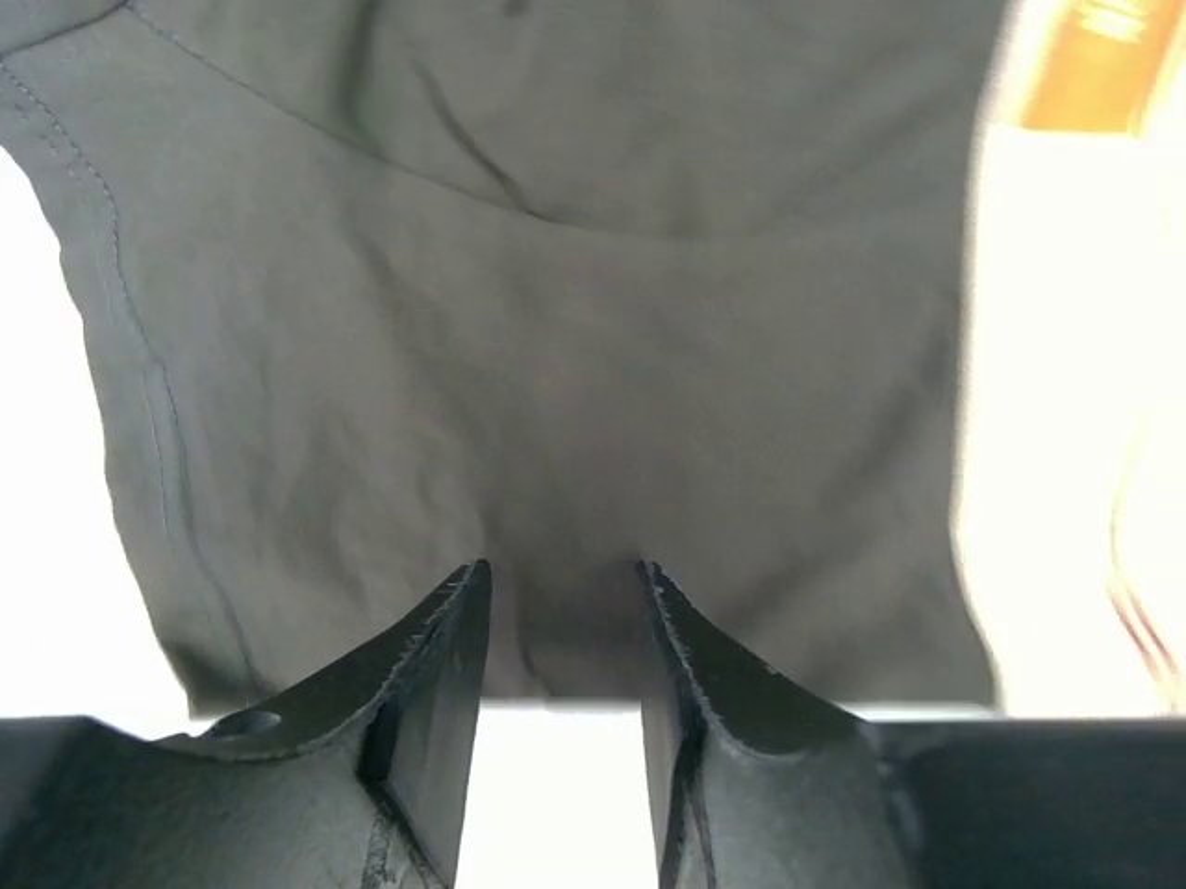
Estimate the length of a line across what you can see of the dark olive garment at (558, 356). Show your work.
Real size: about 18.5 cm
Edge pixels: (89, 356), (957, 356)
Size in pixels = 957 - 89 = 868 px
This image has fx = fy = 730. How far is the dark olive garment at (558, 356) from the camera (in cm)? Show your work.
Distance from the camera = focal length * real size / size in pixels = 730 * 18.5 / 868 = 15.6 cm
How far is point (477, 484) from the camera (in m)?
0.16
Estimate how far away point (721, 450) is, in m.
0.15
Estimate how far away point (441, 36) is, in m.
0.14
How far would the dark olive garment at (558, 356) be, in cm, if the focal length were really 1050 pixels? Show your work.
Distance from the camera = focal length * real size / size in pixels = 1050 * 18.5 / 868 = 22.4 cm
